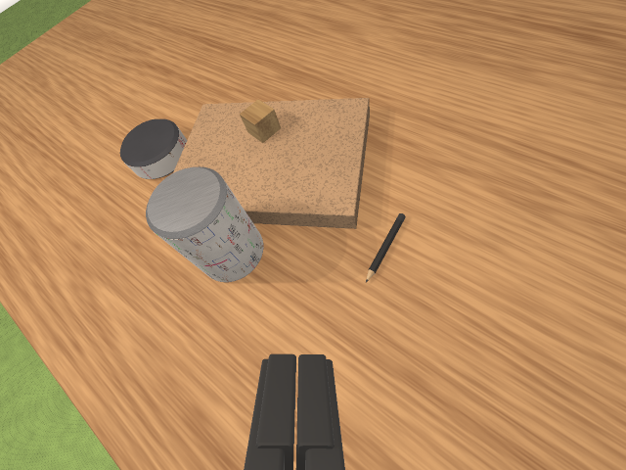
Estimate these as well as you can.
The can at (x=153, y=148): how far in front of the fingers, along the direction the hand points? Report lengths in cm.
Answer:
Roughly 36.1 centimetres.
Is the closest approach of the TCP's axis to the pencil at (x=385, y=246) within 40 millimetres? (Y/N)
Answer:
N.
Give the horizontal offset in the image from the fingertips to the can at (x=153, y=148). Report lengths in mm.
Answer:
194 millimetres to the left.
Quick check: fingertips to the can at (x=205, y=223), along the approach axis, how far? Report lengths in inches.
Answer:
Roughly 6.5 inches.
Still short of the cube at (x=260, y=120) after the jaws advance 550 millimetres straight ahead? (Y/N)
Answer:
N.
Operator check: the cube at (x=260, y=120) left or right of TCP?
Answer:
Left.
